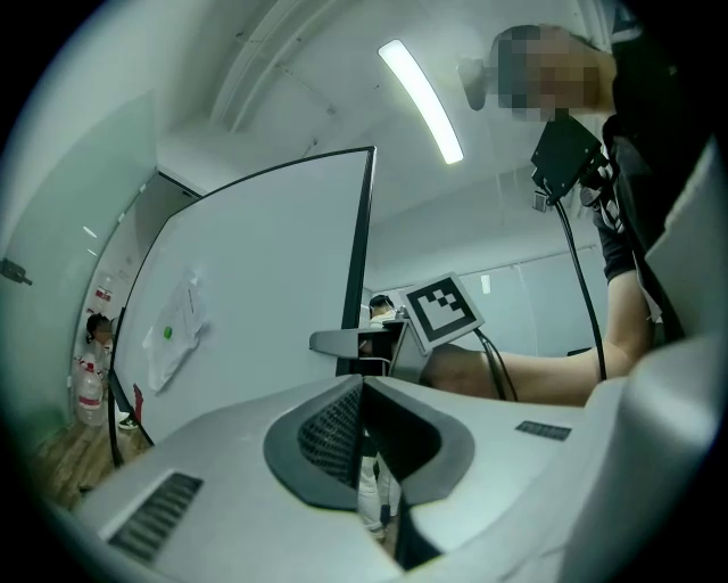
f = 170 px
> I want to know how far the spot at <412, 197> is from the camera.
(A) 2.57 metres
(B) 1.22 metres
(A) 2.57 metres
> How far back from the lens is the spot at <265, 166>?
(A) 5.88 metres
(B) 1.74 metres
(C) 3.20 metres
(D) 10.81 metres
(B) 1.74 metres
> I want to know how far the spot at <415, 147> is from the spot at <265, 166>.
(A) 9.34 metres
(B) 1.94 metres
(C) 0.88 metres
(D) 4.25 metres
(B) 1.94 metres
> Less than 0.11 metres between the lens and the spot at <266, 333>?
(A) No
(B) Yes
(A) No
